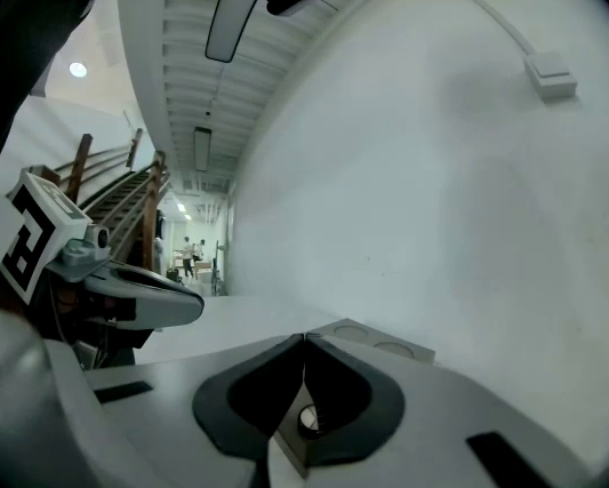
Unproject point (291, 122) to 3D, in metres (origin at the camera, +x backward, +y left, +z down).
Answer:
(-1.094, 0.093, -0.880)

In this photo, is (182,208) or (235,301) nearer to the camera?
(235,301)

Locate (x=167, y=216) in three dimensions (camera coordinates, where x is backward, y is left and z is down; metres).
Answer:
(-3.644, 3.452, -0.683)

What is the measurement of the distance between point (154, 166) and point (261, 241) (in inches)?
128.68

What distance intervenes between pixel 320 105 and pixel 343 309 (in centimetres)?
99.9

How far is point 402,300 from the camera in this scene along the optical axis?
0.387 metres

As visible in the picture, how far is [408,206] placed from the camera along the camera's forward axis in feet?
1.290

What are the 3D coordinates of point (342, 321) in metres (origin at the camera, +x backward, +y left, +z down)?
(-0.431, -0.100, 0.208)

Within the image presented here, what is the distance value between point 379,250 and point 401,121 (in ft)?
1.276

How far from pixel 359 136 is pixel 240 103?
2.623 m

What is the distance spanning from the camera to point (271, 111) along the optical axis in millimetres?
1664

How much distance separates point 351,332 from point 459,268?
27.7 cm

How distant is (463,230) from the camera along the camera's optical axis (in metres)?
0.281

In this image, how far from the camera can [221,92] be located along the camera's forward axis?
1.820 meters

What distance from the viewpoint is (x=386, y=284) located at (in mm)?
432

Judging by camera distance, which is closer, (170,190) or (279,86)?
(279,86)

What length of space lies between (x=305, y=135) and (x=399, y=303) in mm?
959

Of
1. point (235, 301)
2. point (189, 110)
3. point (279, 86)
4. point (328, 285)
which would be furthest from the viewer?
point (189, 110)

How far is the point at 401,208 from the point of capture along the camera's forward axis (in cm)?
41.0

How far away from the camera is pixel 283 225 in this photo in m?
1.051

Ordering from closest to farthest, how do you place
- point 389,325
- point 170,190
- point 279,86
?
point 389,325
point 279,86
point 170,190

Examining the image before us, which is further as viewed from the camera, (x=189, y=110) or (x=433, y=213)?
(x=189, y=110)

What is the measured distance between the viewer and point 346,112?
603 mm
